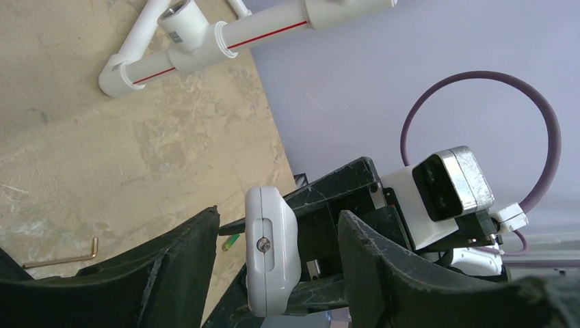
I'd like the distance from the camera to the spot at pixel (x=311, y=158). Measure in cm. 81.8 cm.
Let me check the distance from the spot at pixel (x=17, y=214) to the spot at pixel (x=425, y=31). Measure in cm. 70.5 cm.
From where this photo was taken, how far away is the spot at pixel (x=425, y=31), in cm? 60.8 cm.
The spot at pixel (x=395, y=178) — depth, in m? 0.226 m.
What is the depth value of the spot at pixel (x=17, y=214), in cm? 25.8 cm.
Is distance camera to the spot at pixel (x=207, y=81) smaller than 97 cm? Yes.
